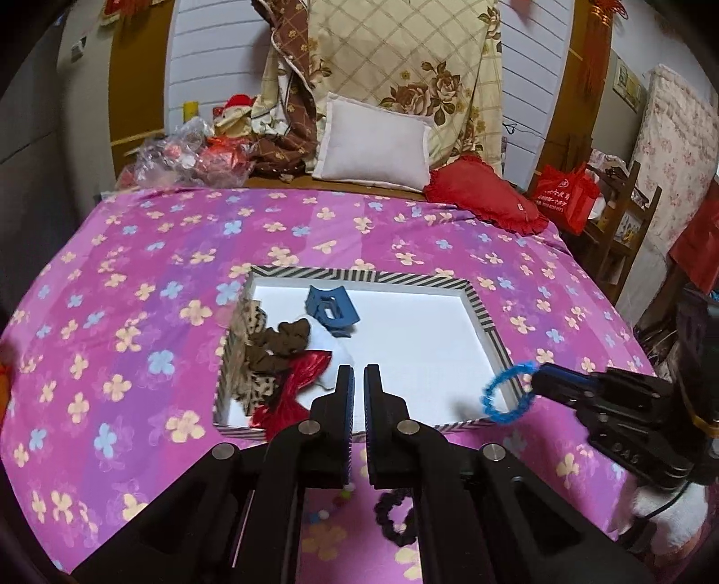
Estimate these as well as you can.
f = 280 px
Is the spot at x=320, y=307 more in the foreground than the spot at x=252, y=91?
Yes
Relative to the camera, is the spot at x=312, y=242 nearer than the spot at x=305, y=92?
Yes
how far between the spot at x=305, y=92 and the spot at x=503, y=387
Reply in plain English.
~97.3 cm
The spot at x=228, y=282 is how far from the camera? Reply in plain English.
Depth: 37.5 cm.
